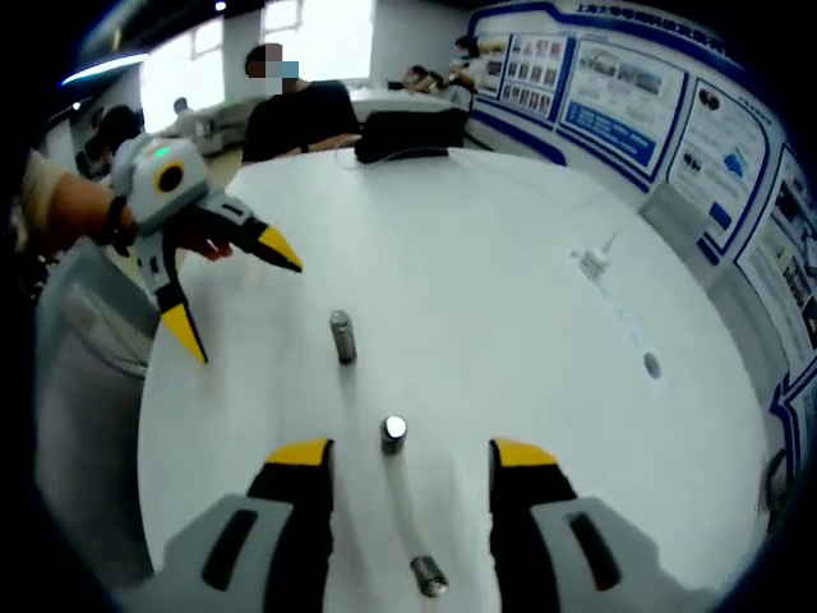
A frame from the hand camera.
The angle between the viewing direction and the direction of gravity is 40 degrees.
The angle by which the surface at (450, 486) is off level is 0 degrees.
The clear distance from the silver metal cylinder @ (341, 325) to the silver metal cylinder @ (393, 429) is 6.7 centimetres.
